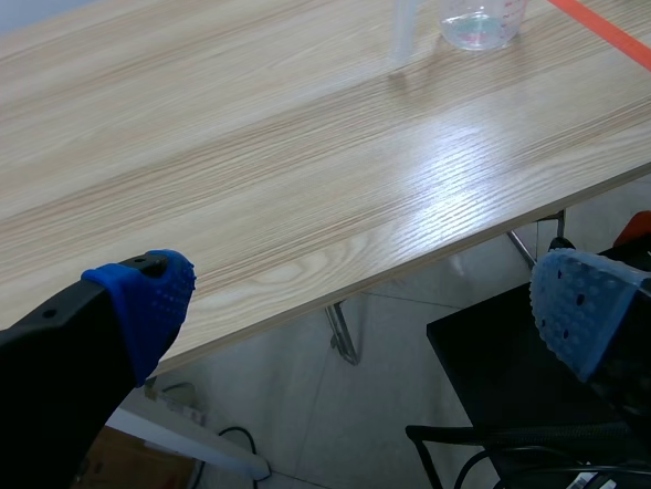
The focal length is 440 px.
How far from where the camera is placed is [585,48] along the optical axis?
0.389m

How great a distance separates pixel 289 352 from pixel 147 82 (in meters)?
0.731

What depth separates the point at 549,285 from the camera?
10.2 cm

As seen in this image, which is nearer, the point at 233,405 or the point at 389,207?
the point at 389,207

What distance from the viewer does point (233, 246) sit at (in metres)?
0.339

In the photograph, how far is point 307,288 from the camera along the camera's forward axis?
307 millimetres

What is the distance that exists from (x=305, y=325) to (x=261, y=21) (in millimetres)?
738

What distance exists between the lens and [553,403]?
1.465ft

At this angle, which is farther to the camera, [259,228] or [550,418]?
[550,418]

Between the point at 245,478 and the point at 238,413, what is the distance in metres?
0.141

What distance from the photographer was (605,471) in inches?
14.69

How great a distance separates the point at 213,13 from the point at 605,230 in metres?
1.007

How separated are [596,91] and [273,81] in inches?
11.64

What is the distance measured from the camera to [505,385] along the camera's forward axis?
18.48 inches

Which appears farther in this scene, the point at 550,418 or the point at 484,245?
the point at 484,245

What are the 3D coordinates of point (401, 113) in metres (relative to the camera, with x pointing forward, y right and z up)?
(0.388, 0.068, 0.117)

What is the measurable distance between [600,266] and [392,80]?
36.4 cm

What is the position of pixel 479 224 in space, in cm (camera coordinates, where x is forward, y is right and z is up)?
(31.1, 11.0, 1.5)

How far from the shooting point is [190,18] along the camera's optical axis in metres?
0.555

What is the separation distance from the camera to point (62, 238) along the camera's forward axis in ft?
1.241

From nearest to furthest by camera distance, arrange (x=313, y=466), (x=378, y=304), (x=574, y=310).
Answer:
1. (x=574, y=310)
2. (x=313, y=466)
3. (x=378, y=304)

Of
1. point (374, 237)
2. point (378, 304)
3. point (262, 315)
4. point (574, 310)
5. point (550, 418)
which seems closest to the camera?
point (574, 310)

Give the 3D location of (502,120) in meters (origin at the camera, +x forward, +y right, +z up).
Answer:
(0.362, 0.148, 0.104)
